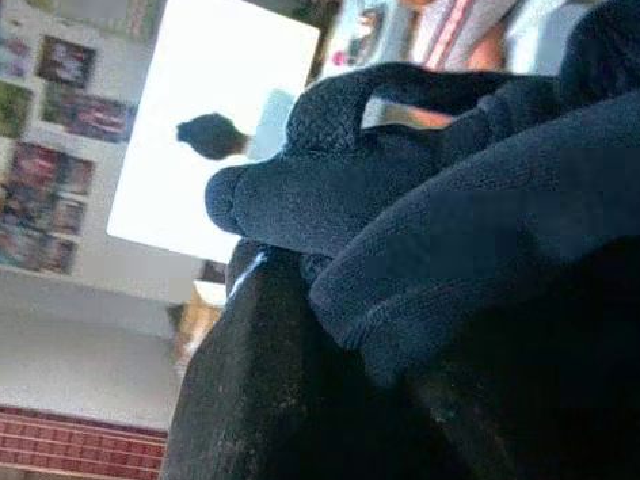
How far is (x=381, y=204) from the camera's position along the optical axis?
2.77 inches

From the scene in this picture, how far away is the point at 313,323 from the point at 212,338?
0.052 ft

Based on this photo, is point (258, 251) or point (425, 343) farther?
point (258, 251)

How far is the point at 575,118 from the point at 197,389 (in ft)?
0.181

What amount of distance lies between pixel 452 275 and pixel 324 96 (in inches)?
1.28

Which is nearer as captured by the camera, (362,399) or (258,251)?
(362,399)

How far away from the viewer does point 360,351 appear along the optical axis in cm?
6.5

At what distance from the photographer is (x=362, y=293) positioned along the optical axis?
64mm

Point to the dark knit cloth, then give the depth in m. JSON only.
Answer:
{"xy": [503, 200], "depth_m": 0.061}

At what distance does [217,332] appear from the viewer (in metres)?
0.072

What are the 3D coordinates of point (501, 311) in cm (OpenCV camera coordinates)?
(2.0, 0.8, 6.3)

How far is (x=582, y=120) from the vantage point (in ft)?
0.204

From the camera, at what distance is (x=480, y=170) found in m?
0.063

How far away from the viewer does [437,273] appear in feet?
0.202

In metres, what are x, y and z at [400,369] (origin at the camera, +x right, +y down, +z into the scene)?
(0.009, 0.014, 0.062)

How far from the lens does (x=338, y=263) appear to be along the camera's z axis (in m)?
0.066
